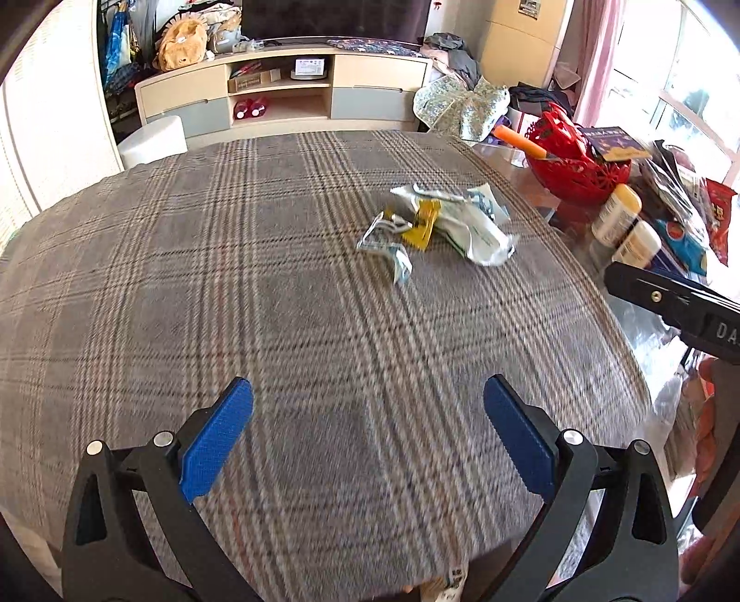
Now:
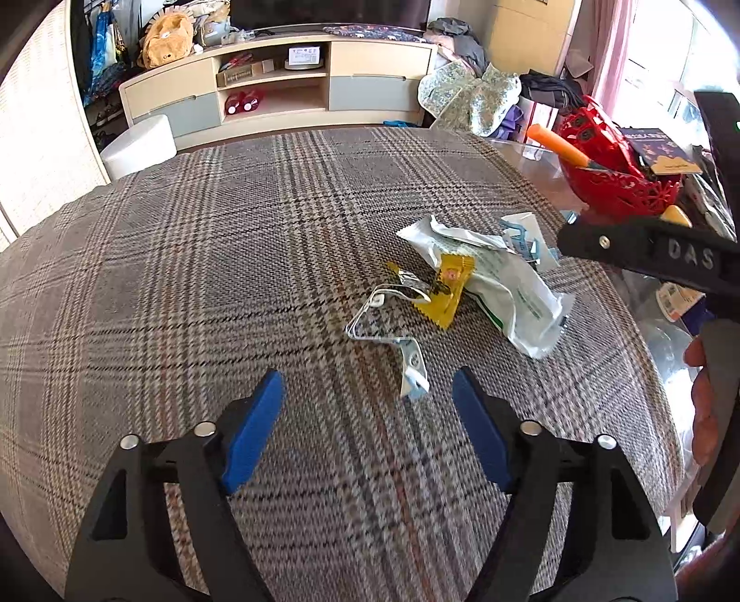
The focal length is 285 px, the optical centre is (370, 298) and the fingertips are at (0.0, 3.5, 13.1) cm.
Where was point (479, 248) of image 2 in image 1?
[446, 201]
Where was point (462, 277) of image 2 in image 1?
[432, 214]
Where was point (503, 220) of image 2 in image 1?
[468, 191]
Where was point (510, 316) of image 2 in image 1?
[468, 242]
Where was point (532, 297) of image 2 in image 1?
[484, 231]
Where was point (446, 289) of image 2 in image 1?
[422, 222]
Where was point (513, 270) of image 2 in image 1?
[469, 214]
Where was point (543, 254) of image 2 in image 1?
[496, 210]
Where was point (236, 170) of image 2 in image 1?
[269, 155]
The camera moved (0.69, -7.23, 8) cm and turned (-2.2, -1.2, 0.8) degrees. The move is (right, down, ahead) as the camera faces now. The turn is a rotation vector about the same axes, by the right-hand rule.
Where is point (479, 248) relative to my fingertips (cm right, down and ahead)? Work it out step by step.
Same point in image 1: (446, 201)
Lens distortion: too large to triangulate
Depth ≈ 16.9 cm
Right of the camera ≈ 6.9 cm
Down from the camera ≈ -3.2 cm
From the fingertips = (right, down, depth) - fingertips = (6.9, -3.2, 16.9) - (0.0, 3.5, 13.1) = (6.9, -6.7, 3.8) cm
Would closing now pinch that exact spot? no
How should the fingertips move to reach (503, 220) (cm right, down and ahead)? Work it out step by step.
Same point in image 1: (468, 191)
Lens distortion: too large to triangulate
Depth ≈ 21.1 cm
Right of the camera ≈ 11.0 cm
Down from the camera ≈ -6.4 cm
From the fingertips = (right, down, depth) - fingertips = (11.0, -6.4, 21.1) - (0.0, 3.5, 13.1) = (11.0, -9.9, 8.0) cm
Would closing now pinch that exact spot? no
